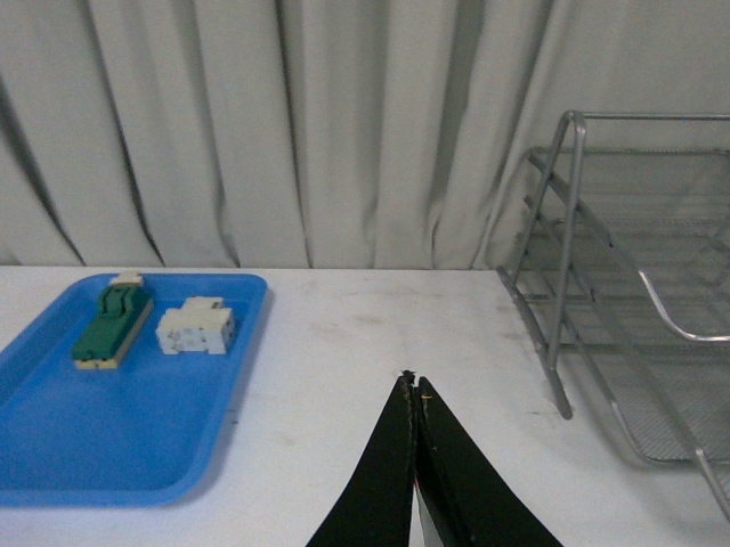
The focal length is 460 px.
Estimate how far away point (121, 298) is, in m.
0.533
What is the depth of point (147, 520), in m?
0.355
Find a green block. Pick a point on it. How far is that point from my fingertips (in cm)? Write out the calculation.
Where the fingertips would meet: pixel (404, 376), depth ≈ 10.2 cm
Green block: pixel (112, 324), depth ≈ 51.6 cm
Forward = object depth - fingertip depth = 51.6 - 10.2 = 41.4 cm
Right of the fingertips ≈ -29.6 cm
Down from the fingertips ≈ 2.8 cm
Distance = √(forward² + right² + down²) = √(41.4² + (-29.6)² + 2.8²) = 51.0 cm
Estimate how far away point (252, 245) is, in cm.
64.1
